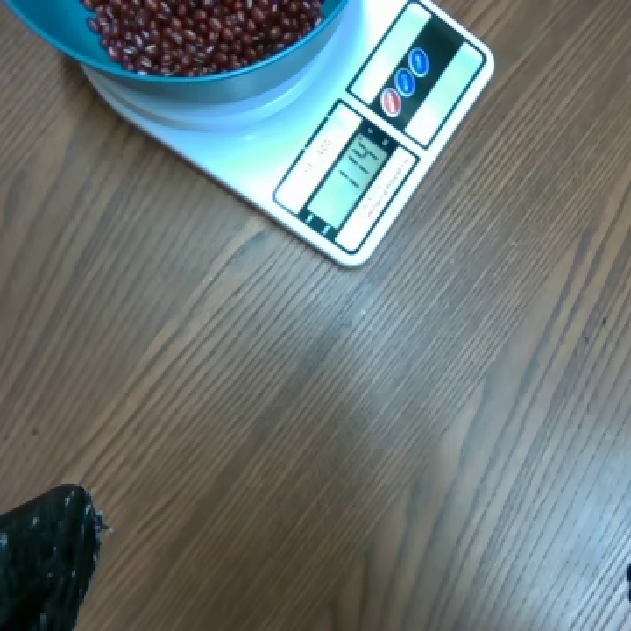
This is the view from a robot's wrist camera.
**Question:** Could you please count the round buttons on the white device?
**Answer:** Three buttons

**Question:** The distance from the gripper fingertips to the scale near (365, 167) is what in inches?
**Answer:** 9.8

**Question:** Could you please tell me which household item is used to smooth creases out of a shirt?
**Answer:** An iron

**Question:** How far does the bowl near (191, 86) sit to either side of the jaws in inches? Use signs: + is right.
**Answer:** -3.0

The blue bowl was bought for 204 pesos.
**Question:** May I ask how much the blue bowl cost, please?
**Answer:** The blue bowl cost 204 pesos.

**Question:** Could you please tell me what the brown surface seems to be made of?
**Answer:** It seems to be made of wood, or something with a wood-grain finish.

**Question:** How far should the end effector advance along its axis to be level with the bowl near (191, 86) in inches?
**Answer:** 7.0

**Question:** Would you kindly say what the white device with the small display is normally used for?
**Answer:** Weighing things

